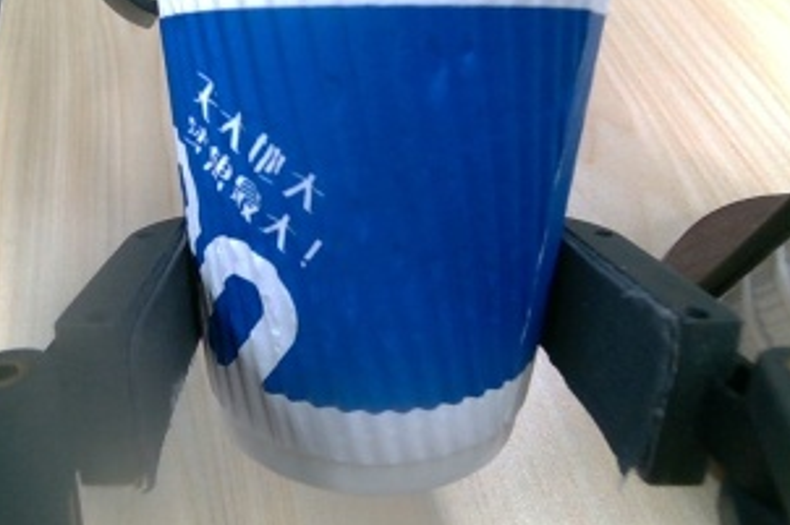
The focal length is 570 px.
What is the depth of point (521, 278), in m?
0.07
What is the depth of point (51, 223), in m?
0.21
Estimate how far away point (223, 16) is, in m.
0.06
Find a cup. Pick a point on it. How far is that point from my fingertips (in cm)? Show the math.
Where the fingertips would meet: pixel (360, 254), depth ≈ 11.2 cm
Cup: pixel (380, 32), depth ≈ 5.7 cm
Ahead = object depth − fingertip depth = 5.7 − 11.2 = -5.5 cm
Right of the fingertips ≈ -0.2 cm
Down from the fingertips ≈ -2.6 cm
Straight-line distance = √(ahead² + right² + down²) = √((-5.5)² + (-0.2)² + (-2.6)²) = 6.1 cm
